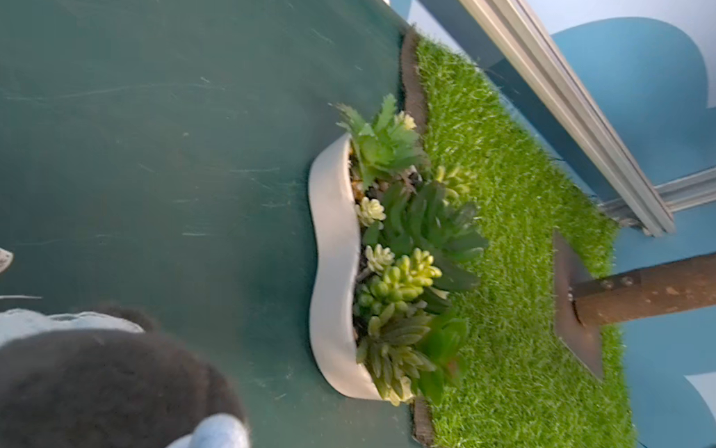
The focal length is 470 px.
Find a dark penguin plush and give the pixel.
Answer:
(1, 394)

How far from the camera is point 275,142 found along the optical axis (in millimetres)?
271

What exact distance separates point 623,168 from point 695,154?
12.4 centimetres

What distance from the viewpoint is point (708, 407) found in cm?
62.0

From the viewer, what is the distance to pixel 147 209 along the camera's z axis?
0.670 ft

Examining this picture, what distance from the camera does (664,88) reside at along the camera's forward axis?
0.521 metres

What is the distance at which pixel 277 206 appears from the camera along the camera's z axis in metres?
0.261

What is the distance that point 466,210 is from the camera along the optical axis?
253mm

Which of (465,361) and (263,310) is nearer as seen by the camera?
(263,310)

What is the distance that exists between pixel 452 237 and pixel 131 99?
16.5cm

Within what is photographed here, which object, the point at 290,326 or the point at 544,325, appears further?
the point at 544,325

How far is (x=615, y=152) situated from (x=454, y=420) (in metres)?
0.370

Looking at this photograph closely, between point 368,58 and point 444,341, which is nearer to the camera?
point 444,341

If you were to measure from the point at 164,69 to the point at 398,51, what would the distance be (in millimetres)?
223

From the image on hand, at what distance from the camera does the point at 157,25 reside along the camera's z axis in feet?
0.760

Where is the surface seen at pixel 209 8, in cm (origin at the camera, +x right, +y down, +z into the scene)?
(-8.1, -10.8, 25.9)

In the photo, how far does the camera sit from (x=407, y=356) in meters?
0.225

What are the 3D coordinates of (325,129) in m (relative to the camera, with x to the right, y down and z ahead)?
(-0.022, -0.055, 0.306)
